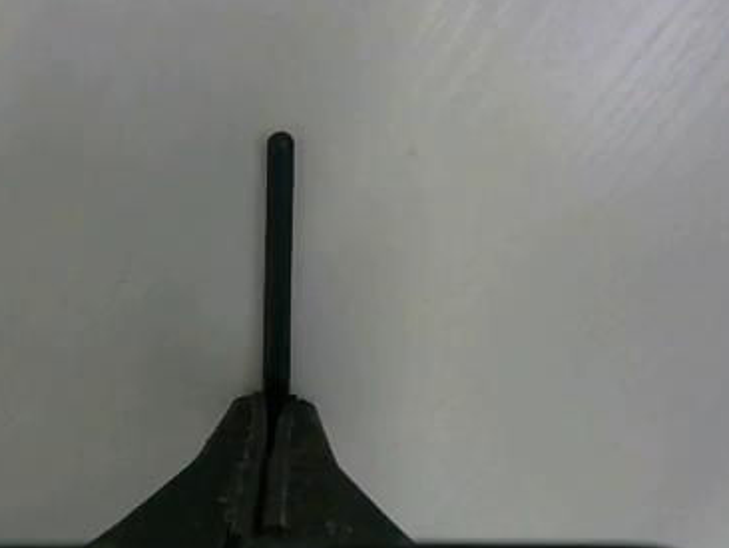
In camera coordinates, the surface at (582, 58) has a depth of 129 mm.
In camera coordinates, the surface at (481, 355) has a depth of 150 mm.
In camera coordinates, the surface at (52, 250) has a depth of 129 mm.
In camera coordinates, the surface at (554, 443) has a depth of 161 mm.
In camera coordinates, the surface at (158, 164) has a depth of 126 mm.
In camera coordinates, the surface at (447, 8) has a depth of 123 mm.
